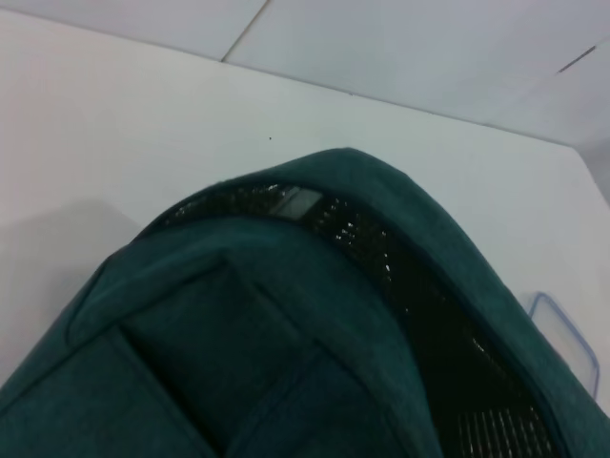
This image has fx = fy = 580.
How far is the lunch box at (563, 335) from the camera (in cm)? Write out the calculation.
Physical span ≈ 11.1 cm
Edge pixels: (532, 296), (599, 381)
Span in the image = sqrt((599 - 532)^2 + (381 - 296)^2) = 108 px
Distance from the camera = focal length * physical span / span in the image = 580 * 11.1 / 108 = 59.6 cm
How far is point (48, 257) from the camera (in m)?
0.306
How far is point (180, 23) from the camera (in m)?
0.412
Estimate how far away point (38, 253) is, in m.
0.305
